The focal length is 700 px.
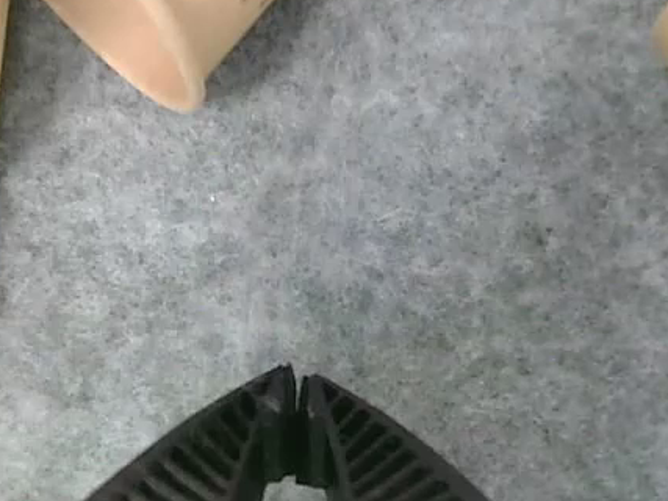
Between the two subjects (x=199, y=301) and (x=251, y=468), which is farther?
(x=199, y=301)

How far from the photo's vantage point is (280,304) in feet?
0.476

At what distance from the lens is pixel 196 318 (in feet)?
0.479

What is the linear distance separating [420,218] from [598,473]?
6.1cm

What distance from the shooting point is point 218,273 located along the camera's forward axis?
5.80 inches

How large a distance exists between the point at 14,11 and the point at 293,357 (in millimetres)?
100

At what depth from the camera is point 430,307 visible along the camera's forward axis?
0.467ft

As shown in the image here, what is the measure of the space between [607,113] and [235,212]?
0.263ft

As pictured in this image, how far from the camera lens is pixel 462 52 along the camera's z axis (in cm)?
15.2

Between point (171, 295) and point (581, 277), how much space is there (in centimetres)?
8.4

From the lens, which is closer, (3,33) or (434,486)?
(434,486)

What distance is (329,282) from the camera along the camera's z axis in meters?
0.145

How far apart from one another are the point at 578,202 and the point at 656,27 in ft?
0.116

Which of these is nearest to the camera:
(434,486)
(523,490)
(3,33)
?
(434,486)

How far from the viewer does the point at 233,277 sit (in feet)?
0.482

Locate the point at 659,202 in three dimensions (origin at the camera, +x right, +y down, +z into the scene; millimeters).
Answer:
(66, -10, 143)

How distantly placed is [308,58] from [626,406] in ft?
0.318

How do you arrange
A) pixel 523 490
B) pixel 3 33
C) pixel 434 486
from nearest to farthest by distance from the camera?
pixel 434 486
pixel 523 490
pixel 3 33

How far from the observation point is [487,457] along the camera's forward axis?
0.447ft

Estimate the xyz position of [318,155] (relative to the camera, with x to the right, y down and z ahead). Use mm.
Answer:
(-3, -20, 150)

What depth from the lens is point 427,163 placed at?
0.148 meters

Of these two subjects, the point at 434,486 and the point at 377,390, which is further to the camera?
the point at 377,390

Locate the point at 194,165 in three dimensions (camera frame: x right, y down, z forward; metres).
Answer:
(-0.030, -0.018, 0.152)
